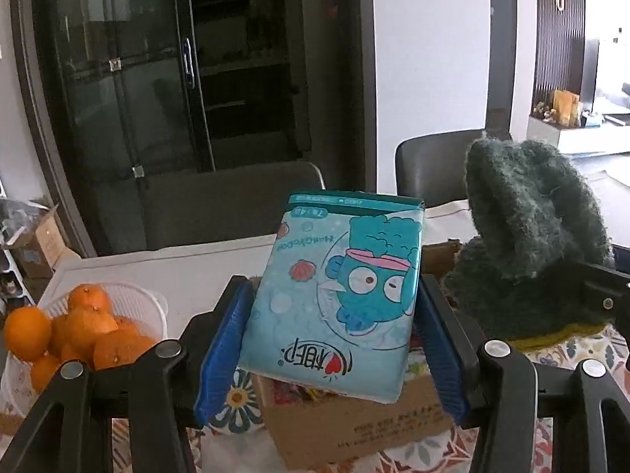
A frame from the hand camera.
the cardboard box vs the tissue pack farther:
the cardboard box
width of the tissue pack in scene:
2 in
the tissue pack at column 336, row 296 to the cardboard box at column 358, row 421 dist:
8 in
